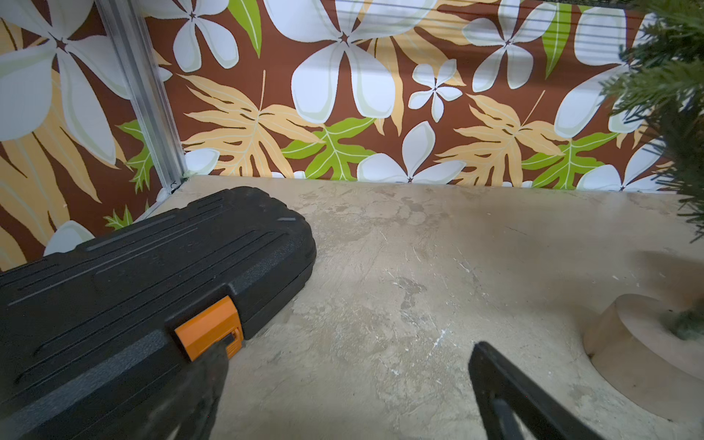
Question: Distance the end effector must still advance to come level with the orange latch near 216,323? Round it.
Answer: 6 centimetres

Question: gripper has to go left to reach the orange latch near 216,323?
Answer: yes

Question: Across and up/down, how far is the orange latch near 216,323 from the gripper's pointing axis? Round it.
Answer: 9 centimetres to the left and 5 centimetres down

